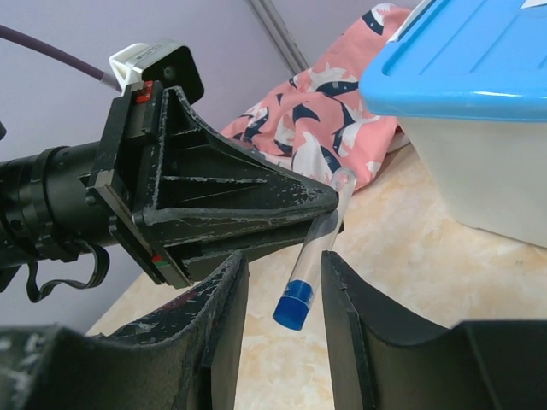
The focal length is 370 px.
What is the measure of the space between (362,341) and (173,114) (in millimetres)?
180

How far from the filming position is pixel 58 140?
0.626 meters

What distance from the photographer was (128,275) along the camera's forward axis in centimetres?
73.7

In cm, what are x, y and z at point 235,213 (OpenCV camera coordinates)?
(-1.6, 0.4, 16.4)

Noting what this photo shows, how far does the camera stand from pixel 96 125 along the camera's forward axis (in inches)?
25.60

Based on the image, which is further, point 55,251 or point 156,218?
point 55,251

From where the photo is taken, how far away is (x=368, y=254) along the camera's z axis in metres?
0.420

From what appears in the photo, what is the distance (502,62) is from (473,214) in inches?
6.33

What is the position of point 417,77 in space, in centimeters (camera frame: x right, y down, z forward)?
(10.3, -9.1, 25.8)

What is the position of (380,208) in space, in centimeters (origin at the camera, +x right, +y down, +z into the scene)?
(13.5, 0.5, 45.7)

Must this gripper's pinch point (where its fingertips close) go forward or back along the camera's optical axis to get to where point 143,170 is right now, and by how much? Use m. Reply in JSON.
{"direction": "forward", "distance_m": 0.028}

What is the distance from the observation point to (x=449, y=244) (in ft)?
1.204

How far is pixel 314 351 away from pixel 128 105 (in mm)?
295

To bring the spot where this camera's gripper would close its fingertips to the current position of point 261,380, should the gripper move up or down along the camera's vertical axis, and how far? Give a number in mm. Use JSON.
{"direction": "down", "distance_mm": 165}

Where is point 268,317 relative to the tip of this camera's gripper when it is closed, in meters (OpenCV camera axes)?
(-0.011, 0.114, 0.296)

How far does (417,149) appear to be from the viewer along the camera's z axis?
1.029 ft

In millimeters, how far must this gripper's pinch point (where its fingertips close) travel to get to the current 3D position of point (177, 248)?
61

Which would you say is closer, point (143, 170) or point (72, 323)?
point (143, 170)

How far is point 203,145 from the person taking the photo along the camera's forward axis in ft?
0.674

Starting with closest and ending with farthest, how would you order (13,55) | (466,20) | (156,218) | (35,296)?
1. (156,218)
2. (35,296)
3. (466,20)
4. (13,55)

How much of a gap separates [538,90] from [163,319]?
0.210 m

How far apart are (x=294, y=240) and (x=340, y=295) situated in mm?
87

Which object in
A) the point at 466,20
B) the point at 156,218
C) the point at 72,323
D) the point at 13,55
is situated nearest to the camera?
the point at 156,218

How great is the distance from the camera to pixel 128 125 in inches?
7.45

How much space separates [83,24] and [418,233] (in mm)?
604

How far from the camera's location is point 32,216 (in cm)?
18.5
